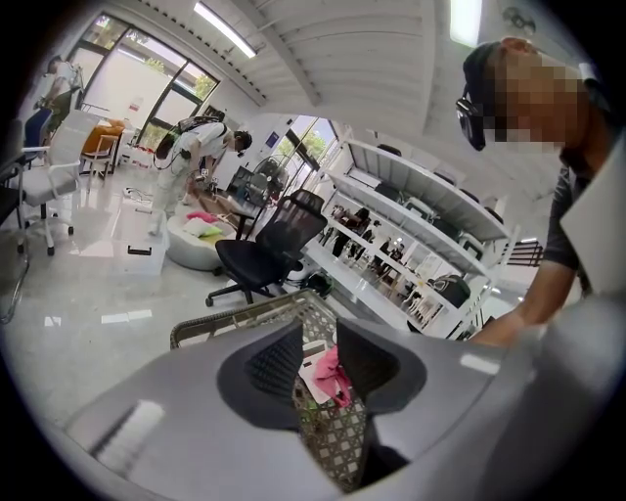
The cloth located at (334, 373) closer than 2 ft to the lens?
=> yes
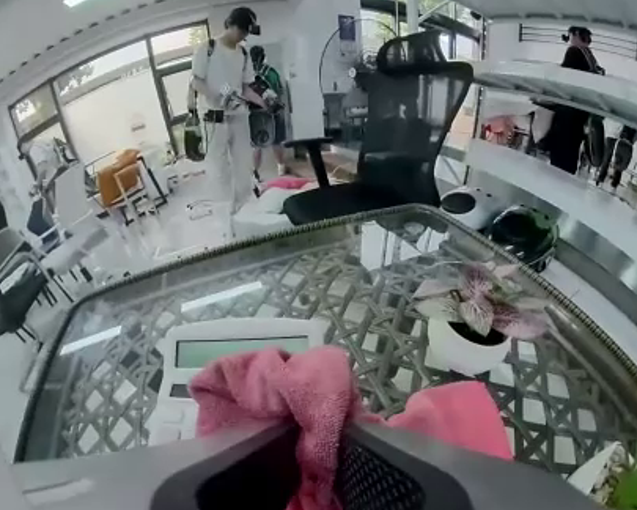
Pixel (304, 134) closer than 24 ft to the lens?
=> yes
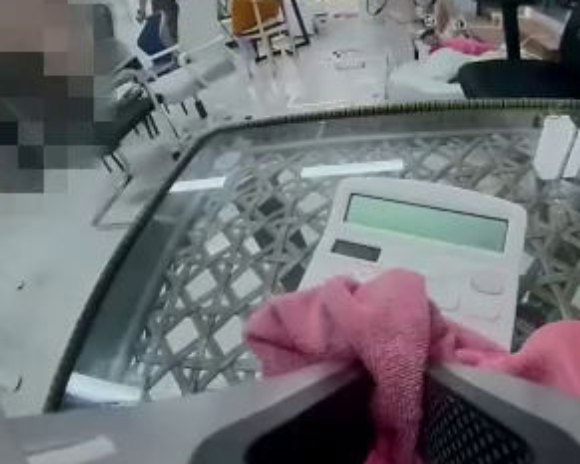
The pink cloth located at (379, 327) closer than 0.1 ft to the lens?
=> no
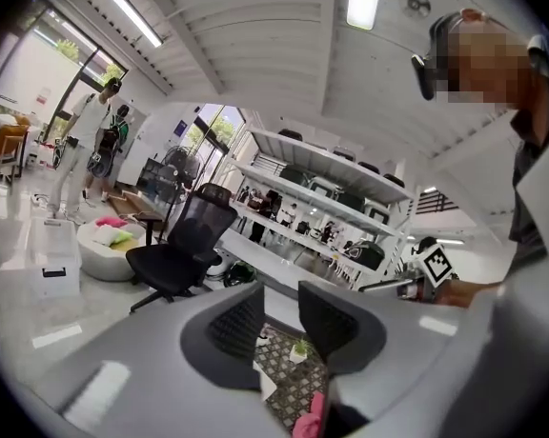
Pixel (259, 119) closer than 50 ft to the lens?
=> yes
